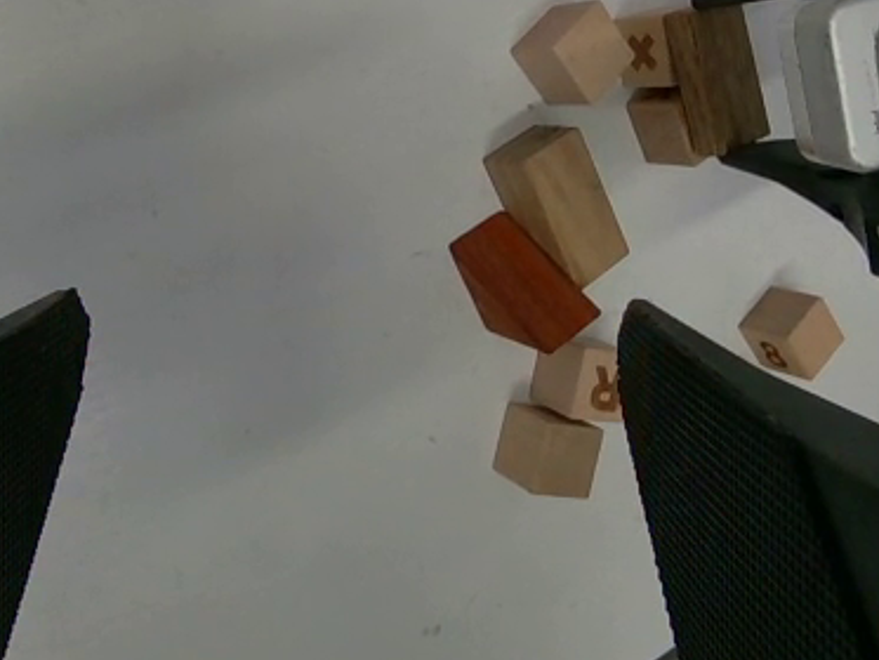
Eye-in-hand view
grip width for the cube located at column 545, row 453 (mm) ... 40
